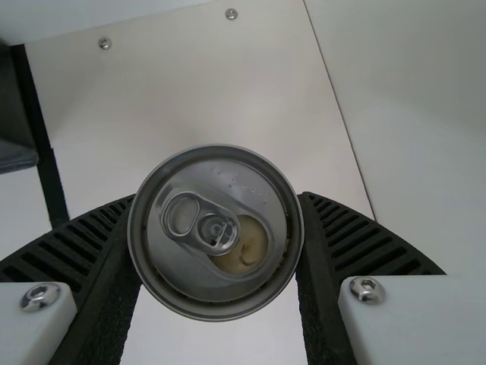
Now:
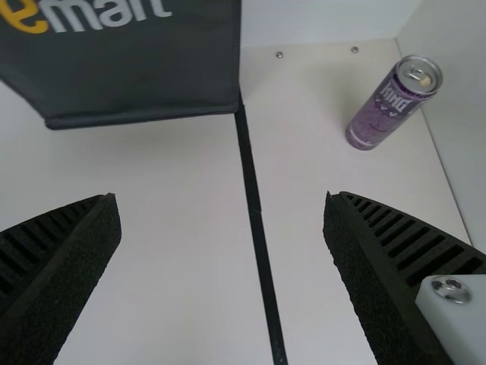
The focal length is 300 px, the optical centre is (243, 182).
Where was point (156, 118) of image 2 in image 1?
out of view
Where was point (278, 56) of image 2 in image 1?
[102, 47]
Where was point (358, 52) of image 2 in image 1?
[237, 19]
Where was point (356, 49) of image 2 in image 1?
[233, 12]
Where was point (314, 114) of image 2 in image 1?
[167, 144]
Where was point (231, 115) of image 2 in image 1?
[33, 168]
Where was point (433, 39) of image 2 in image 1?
out of view
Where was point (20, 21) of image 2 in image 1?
out of view
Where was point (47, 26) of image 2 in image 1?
out of view
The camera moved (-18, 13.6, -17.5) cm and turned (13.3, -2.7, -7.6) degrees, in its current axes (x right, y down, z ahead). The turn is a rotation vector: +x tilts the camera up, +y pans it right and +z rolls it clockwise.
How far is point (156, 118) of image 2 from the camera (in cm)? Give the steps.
Same point in image 1: out of view, so can't triangulate
Estimated depth ≈ 46.7 cm
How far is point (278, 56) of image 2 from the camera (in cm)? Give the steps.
Same point in image 1: (102, 47)
Lens distortion: small
Without the rotation = (102, 47) rotated by (-13.3, 2.7, 7.6) degrees = (142, 111)
Parallax in x = 142 − 278 = -136 px
Pixels from centre = 142 − 243 = -101 px
Depth = (focal length × move right − pixels from centre × move ahead) ÷ parallax = (300 × (-18) − (-101) × (-17.5)) ÷ (-136) = (-5400 − 1767.5) ÷ (-136) = -7167.5 ÷ (-136) = 52.7 cm
